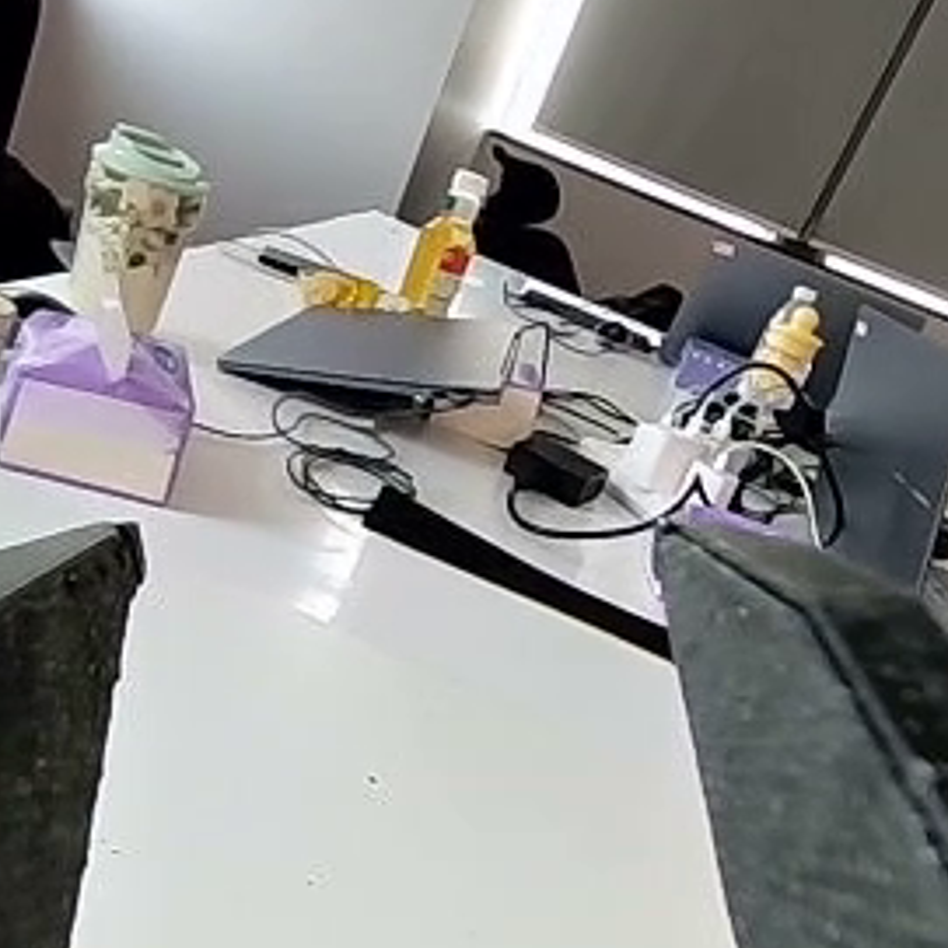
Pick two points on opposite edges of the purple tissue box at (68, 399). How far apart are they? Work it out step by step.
Actual size ≈ 9.9 cm
Opposite edges: (4, 383), (187, 429)
Size in the image = √((187 - 4)² + (429 - 383)²) = 189 px
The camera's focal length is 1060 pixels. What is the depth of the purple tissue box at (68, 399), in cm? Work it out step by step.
Depth = focal length · actual size / size in the image = 1060 · 9.9 / 189 = 55.5 cm
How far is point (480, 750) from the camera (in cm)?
49.6
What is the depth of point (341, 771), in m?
0.44
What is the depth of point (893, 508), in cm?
86.9
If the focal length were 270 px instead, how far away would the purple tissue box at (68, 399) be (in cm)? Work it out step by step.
Depth = focal length · actual size / size in the image = 270 · 9.9 / 189 = 14.1 cm
